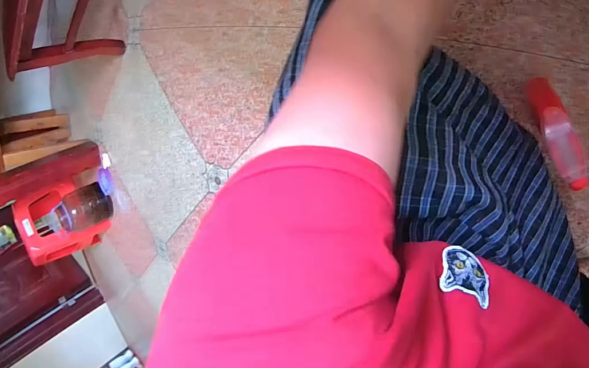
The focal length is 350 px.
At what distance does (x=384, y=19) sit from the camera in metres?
0.210

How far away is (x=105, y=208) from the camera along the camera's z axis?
5.011 ft

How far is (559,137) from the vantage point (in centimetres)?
24.2

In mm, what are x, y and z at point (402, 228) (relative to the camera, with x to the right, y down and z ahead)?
(110, 48, 351)

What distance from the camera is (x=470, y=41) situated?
0.482 meters

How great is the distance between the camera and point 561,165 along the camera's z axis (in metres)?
0.249

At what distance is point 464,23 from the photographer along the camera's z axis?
47.7cm

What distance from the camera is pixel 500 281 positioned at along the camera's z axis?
7.79 inches

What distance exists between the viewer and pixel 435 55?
0.314 m

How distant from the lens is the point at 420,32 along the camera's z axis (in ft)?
0.754

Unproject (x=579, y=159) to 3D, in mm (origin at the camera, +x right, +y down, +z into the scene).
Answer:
(249, -15, 238)
